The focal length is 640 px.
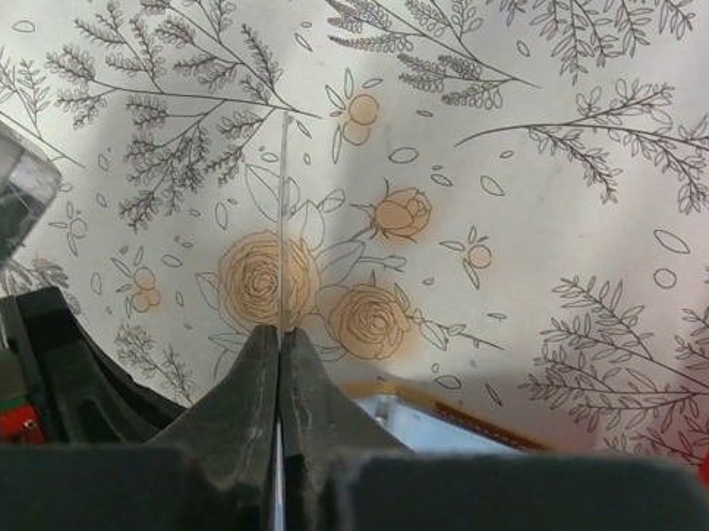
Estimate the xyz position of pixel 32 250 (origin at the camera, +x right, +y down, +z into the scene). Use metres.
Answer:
(-0.137, -0.006, 0.255)

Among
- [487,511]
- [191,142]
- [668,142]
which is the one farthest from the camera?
[191,142]

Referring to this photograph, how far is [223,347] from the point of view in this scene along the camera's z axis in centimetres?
23.9

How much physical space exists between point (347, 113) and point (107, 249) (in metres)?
0.111

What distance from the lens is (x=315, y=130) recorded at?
225mm

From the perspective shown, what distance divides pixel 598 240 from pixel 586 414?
0.184 ft

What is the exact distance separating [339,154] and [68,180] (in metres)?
0.115

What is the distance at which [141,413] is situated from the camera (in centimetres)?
17.5

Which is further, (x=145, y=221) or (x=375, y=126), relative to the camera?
(x=145, y=221)

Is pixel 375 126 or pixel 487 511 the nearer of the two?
pixel 487 511

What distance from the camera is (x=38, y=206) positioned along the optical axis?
0.383 ft

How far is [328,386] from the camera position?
0.347ft

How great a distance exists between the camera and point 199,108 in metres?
0.234

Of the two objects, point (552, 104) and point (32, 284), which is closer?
point (552, 104)

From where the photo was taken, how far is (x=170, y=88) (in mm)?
236

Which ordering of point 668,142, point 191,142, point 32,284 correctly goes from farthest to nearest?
point 32,284, point 191,142, point 668,142

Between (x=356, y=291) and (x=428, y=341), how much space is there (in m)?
0.030

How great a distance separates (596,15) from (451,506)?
205mm

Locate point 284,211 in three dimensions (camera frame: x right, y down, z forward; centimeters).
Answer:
(-2.6, -2.0, 23.0)

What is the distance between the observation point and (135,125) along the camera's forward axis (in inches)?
9.47

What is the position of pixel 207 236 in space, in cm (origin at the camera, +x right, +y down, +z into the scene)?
(-5.7, -1.1, 23.7)

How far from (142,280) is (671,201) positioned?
18.6 centimetres

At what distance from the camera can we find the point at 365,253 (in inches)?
8.83
